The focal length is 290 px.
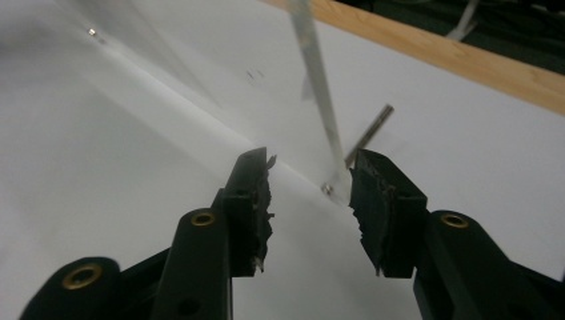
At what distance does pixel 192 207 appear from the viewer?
0.629 feet

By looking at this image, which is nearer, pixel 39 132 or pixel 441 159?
pixel 441 159

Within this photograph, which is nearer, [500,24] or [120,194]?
[120,194]

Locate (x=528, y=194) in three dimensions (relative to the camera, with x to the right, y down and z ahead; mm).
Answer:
(163, 23, 190)

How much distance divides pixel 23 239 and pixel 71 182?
1.74 inches

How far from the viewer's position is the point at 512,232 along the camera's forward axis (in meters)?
0.175

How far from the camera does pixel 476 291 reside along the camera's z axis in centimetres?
5.0

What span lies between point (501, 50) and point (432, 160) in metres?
1.578

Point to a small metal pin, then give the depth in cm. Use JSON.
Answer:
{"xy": [369, 134], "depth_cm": 22.7}

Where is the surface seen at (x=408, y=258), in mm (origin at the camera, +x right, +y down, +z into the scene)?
(33, 26, 76)

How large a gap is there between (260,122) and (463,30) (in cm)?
157.2

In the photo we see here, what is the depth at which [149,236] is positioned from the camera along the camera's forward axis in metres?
0.180

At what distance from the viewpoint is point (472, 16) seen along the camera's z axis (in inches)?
57.44

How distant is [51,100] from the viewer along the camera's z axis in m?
0.263

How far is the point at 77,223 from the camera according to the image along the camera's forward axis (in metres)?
0.187

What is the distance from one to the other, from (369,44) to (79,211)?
0.296 metres

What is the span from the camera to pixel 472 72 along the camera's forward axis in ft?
0.976
